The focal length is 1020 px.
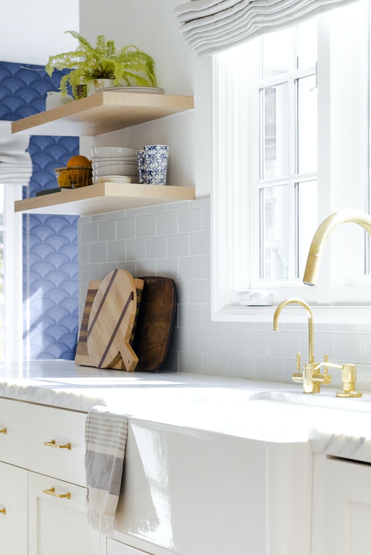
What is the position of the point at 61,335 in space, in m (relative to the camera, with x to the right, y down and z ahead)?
(-0.77, 0.36, 6.32)

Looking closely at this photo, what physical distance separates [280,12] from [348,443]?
1.39 metres

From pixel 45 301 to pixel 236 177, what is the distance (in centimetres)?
354

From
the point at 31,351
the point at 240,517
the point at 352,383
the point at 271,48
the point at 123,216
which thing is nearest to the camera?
the point at 240,517

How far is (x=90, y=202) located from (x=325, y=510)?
1.77m

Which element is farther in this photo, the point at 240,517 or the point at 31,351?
the point at 31,351

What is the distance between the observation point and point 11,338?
20.2ft

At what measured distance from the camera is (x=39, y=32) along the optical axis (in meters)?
5.40

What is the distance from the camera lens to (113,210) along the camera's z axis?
11.2 feet

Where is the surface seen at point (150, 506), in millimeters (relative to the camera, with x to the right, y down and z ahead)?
(-64, 424, 1868)

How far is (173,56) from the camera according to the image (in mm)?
3144

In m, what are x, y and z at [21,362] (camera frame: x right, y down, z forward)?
(-0.58, 0.30, 3.61)

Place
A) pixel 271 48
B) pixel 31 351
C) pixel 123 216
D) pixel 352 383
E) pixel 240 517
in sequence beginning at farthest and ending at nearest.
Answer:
1. pixel 31 351
2. pixel 123 216
3. pixel 271 48
4. pixel 352 383
5. pixel 240 517

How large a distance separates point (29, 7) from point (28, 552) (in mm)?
3099

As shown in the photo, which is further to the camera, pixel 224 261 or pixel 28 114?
pixel 28 114

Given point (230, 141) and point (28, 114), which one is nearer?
point (230, 141)

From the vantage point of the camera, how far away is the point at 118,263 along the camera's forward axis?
3429 mm

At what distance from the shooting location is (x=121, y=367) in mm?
3150

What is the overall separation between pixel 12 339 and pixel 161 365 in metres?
3.22

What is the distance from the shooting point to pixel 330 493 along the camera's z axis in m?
1.51

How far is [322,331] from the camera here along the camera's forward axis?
247cm

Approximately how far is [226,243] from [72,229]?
3.53 m

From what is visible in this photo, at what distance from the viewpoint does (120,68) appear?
3.11m
